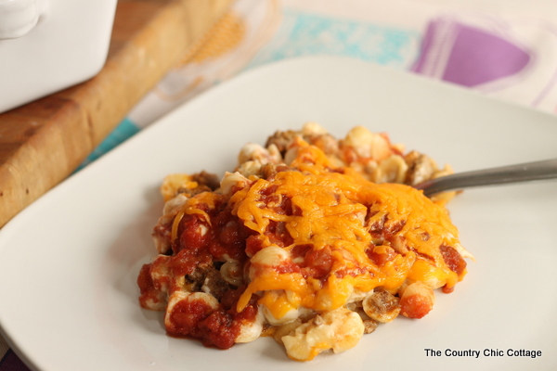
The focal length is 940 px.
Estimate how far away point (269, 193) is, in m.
0.379
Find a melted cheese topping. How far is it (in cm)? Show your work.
Position in the image: (343, 233)
Endpoints: (233, 212), (458, 244)
Span in the image = √((458 - 233)² + (244 - 212)²) = 227 px
Real span ≈ 9.0 cm
Depth = focal length × real span / span in the image = 940 × 9.0 / 227 = 37.3 cm
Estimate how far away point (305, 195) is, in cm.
37.6
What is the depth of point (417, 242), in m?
0.378
